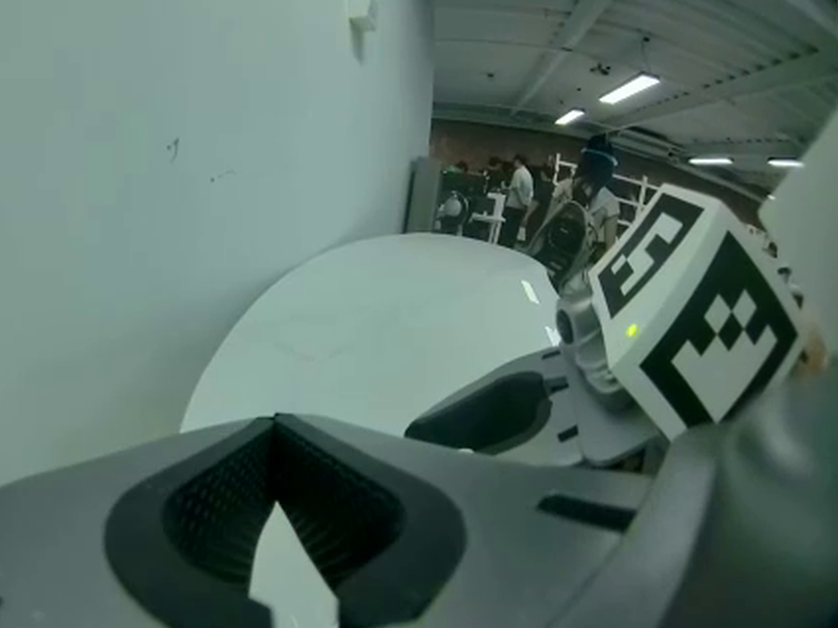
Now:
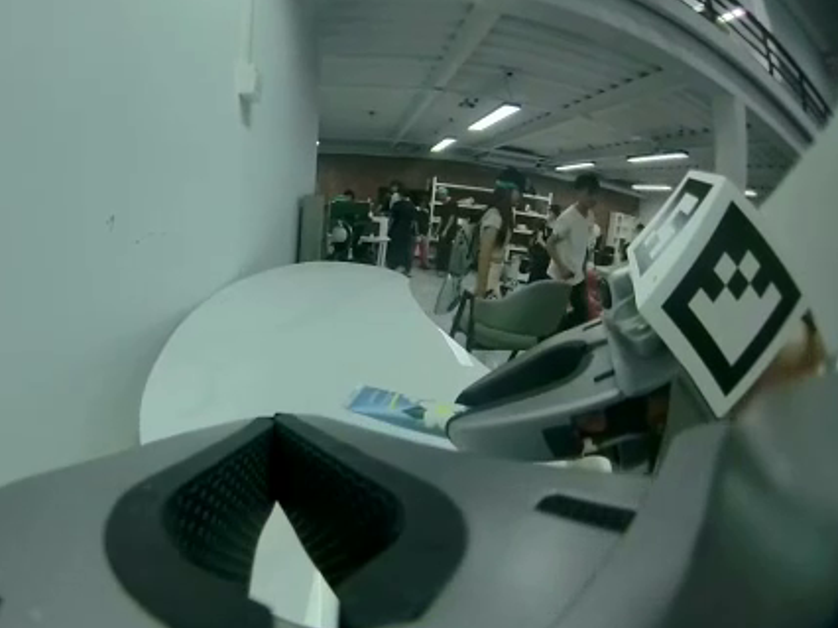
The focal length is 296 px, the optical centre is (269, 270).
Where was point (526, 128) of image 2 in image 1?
[661, 108]
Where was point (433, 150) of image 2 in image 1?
[558, 123]
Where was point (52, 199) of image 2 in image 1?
[77, 107]
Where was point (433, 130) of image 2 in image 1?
[559, 100]
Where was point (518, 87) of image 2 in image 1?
[655, 56]
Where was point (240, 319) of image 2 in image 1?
[340, 297]
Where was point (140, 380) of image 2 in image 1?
[203, 361]
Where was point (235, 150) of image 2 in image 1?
[343, 86]
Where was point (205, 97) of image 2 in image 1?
[307, 11]
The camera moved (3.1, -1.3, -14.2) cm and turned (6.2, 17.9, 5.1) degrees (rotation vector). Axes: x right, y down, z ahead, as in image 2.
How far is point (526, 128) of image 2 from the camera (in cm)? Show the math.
In image 1: (661, 108)
Lens distortion: too large to triangulate
Depth by eye ≈ 347.2 cm
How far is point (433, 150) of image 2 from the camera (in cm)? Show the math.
In image 1: (558, 123)
Lens distortion: too large to triangulate
Depth by eye ≈ 451.3 cm
